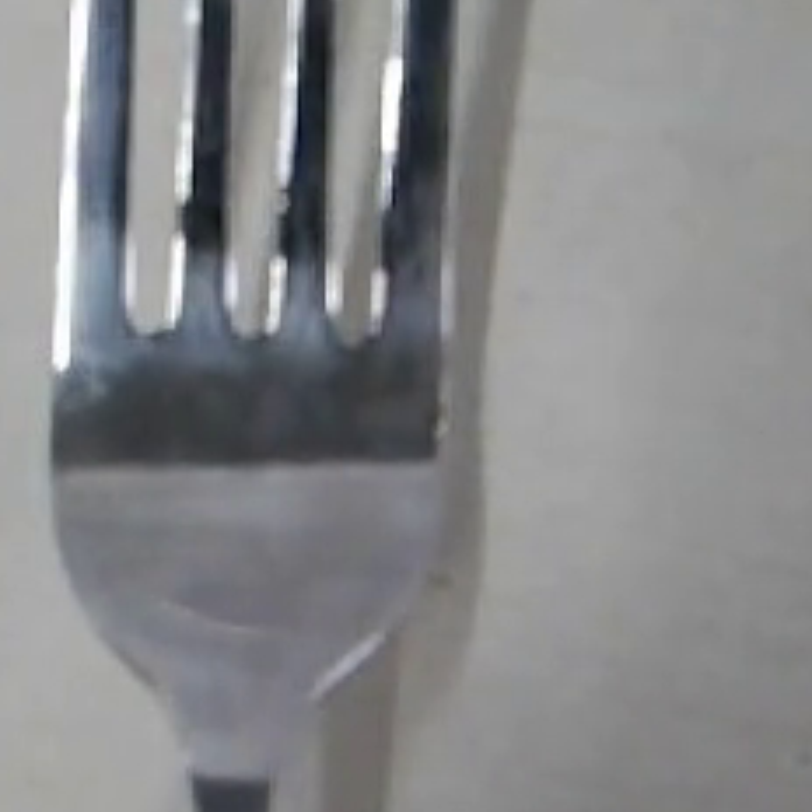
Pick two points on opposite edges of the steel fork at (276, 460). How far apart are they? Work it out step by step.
Physical size ≈ 2.7 cm
Opposite edges: (54, 455), (439, 464)
Size in the image = √((439 − 54)² + (464 − 455)²) = 385 px
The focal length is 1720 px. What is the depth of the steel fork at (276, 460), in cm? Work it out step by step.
Depth = focal length × physical size / size in the image = 1720 × 2.7 / 385 = 12.1 cm
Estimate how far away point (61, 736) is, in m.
0.135
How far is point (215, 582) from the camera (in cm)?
12.0
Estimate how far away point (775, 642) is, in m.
0.121
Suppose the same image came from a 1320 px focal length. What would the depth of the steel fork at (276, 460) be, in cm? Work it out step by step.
Depth = focal length × physical size / size in the image = 1320 × 2.7 / 385 = 9.3 cm
